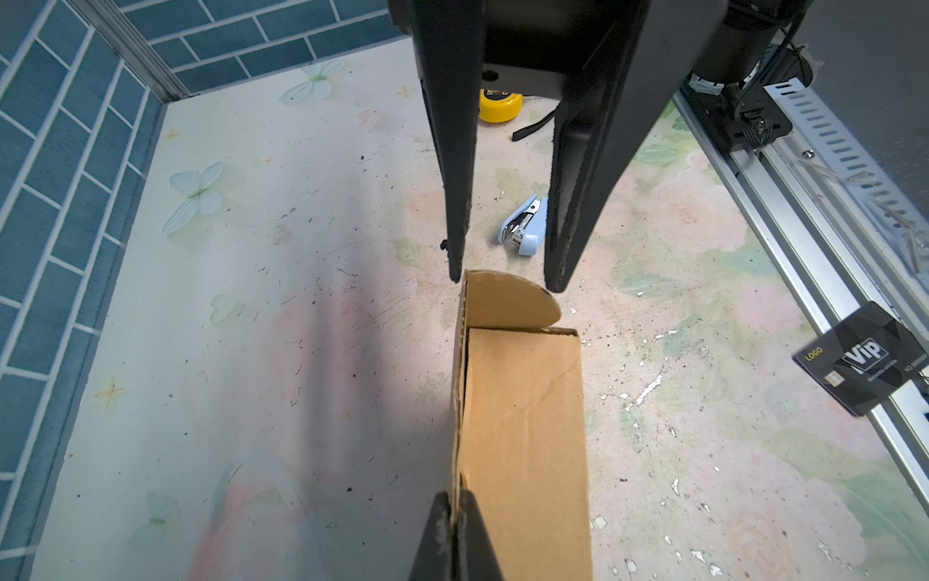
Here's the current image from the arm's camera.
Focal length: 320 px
Input: gripper has to go right for the box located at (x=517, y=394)?
Output: Yes.
Input: wrist cam: the box above or below the jaws' center line, how far
I need it in centimetres.
Output: 1.3 centimetres up.
Input: Robot, how far forward along the approach axis is the box from your fingertips in centimetres?
Output: 3.1 centimetres.
